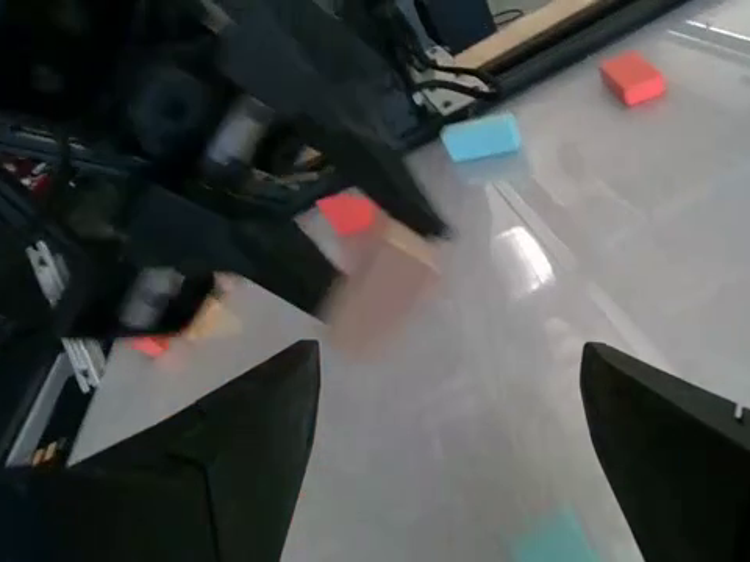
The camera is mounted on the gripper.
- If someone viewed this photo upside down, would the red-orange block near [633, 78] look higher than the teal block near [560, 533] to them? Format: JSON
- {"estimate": "no"}
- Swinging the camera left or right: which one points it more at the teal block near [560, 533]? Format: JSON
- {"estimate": "right"}
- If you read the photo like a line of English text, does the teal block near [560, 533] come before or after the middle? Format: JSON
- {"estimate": "after"}
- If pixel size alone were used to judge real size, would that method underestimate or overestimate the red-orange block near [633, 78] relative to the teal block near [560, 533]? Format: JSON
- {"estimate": "underestimate"}
